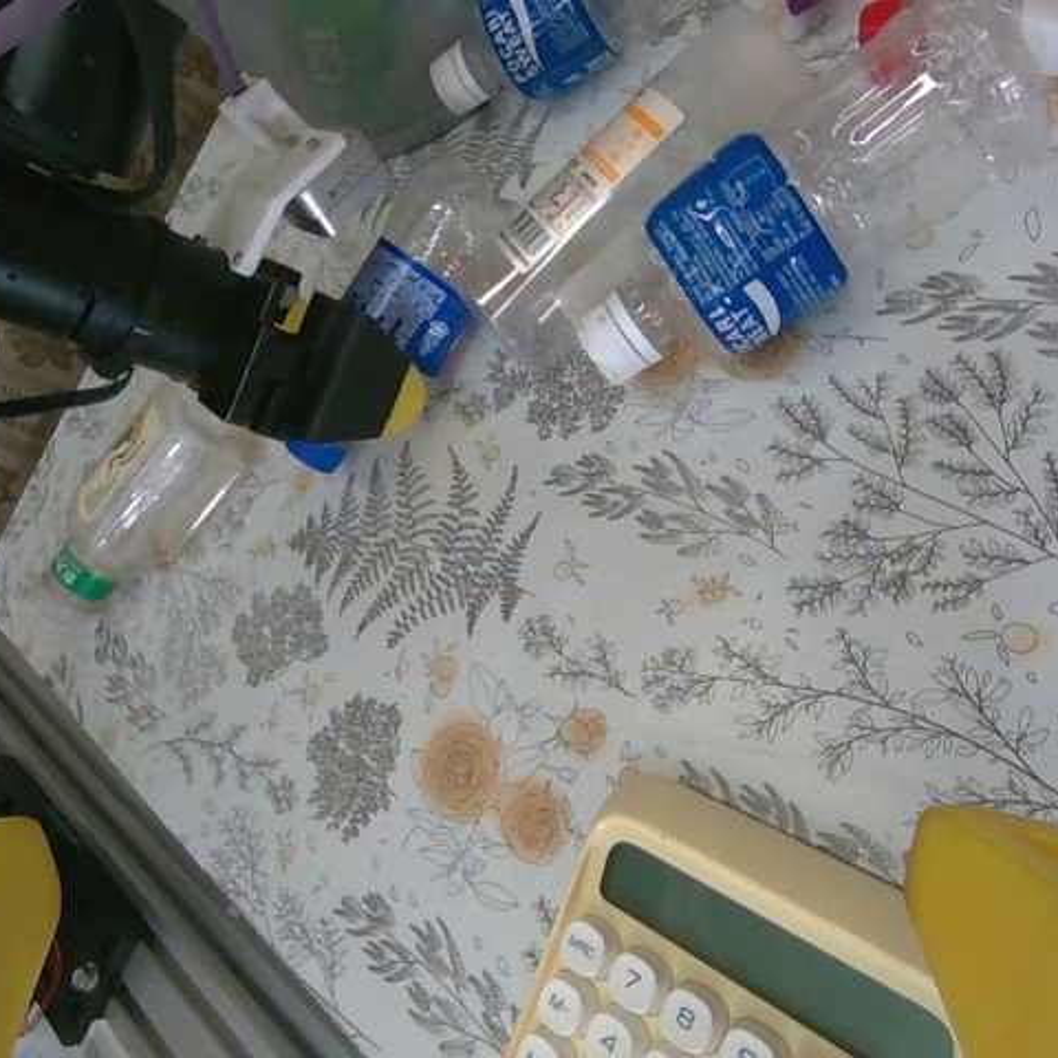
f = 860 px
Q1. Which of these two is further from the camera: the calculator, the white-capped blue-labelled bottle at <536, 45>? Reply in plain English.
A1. The white-capped blue-labelled bottle is more distant.

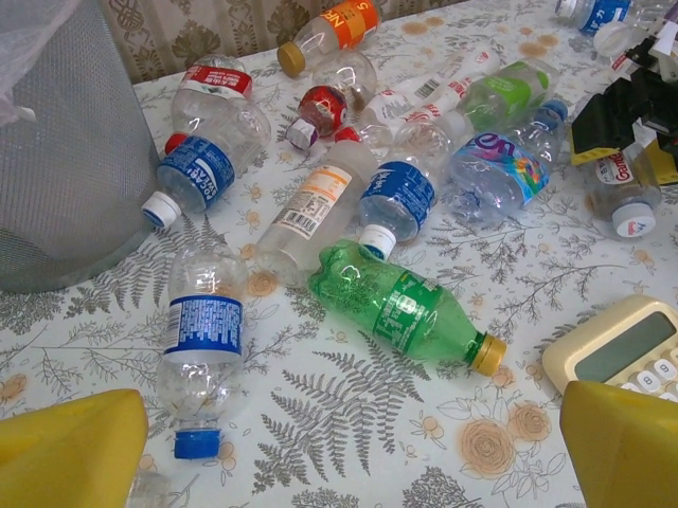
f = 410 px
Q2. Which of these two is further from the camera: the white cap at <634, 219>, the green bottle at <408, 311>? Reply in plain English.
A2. The white cap is more distant.

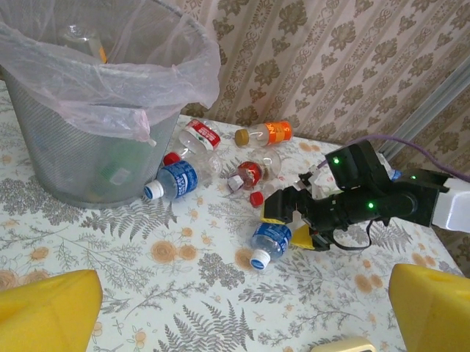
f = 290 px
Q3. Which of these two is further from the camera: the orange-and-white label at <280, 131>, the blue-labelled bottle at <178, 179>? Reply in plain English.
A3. The orange-and-white label is more distant.

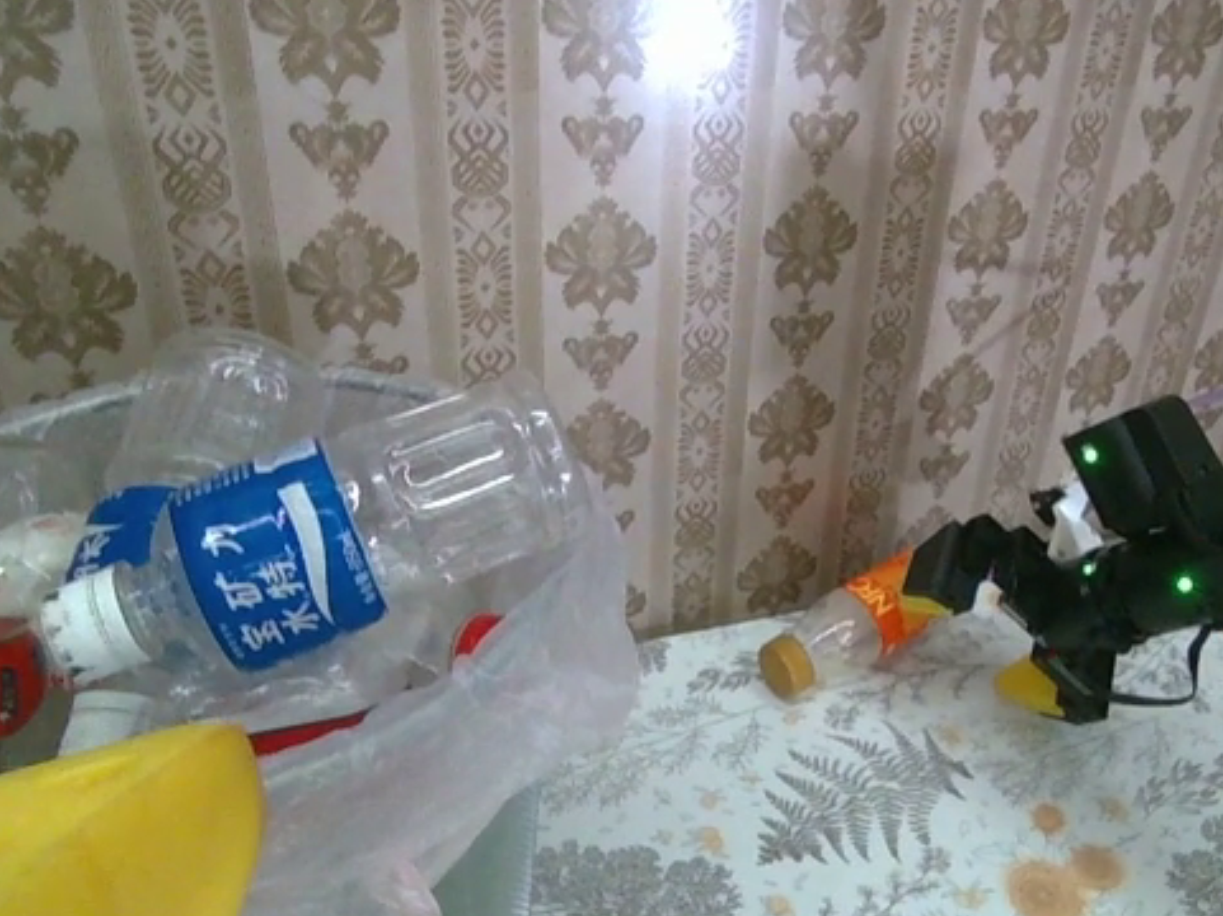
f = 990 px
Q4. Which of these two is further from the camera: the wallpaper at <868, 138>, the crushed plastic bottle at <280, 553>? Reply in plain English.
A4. The wallpaper is more distant.

